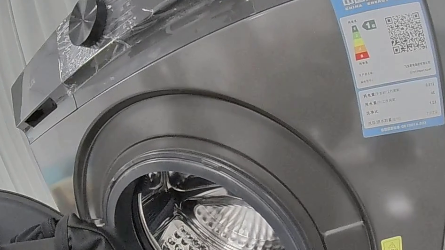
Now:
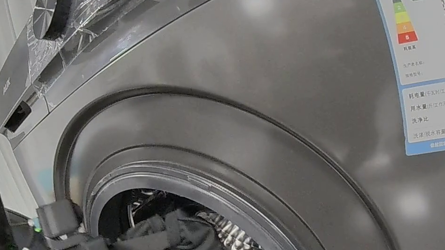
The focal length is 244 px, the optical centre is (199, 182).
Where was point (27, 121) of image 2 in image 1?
[50, 116]
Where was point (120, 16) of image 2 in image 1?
[152, 33]
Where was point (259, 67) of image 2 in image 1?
[258, 76]
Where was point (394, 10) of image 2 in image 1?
[353, 37]
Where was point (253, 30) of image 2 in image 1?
[255, 50]
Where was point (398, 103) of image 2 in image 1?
[356, 101]
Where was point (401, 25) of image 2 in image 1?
[357, 47]
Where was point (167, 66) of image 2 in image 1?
[186, 74]
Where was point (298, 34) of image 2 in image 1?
[286, 54]
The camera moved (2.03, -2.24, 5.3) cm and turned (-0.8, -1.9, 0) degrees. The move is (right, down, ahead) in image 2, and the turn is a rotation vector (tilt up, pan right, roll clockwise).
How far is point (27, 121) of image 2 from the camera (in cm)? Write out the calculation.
Match in image 1: (50, 116)
Lens distortion: too large to triangulate
Depth: about 29.4 cm
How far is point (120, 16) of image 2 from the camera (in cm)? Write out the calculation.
Match in image 1: (152, 33)
Lens distortion: too large to triangulate
Depth: about 15.3 cm
